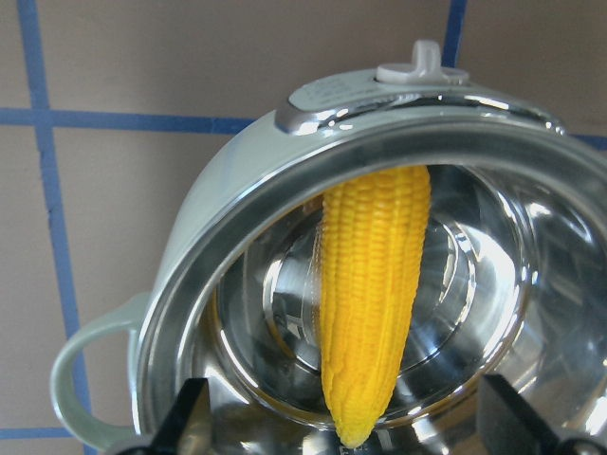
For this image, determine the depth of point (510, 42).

Measured from the camera, point (510, 42) is 27.0 cm away.

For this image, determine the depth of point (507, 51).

Measured from the camera, point (507, 51) is 27.2 cm away.

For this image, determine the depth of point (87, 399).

Measured from the camera, point (87, 399) is 32.8 cm away.

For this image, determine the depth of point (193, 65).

Measured from the camera, point (193, 65) is 25.5 cm away.

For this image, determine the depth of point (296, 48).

Measured from the camera, point (296, 48) is 25.8 cm away.

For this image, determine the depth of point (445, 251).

Measured from the camera, point (445, 251) is 27.5 cm away.

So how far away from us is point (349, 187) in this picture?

From the lens, point (349, 187) is about 19.8 cm away.

